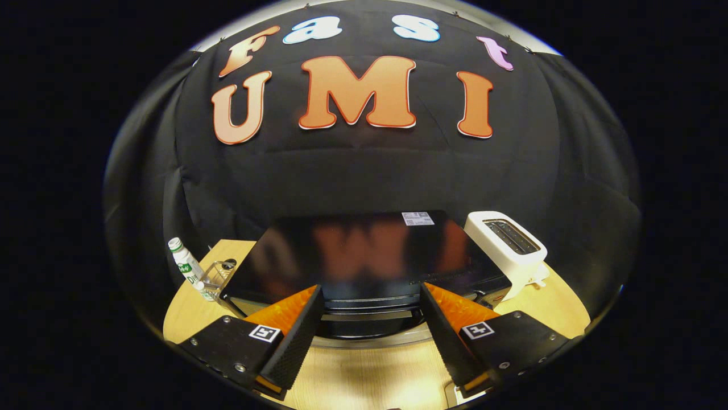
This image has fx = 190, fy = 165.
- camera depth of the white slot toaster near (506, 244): 10 inches
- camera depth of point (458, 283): 6 inches
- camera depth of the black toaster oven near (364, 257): 8 inches
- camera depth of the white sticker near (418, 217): 12 inches
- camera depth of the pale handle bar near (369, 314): 5 inches
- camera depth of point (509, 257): 9 inches
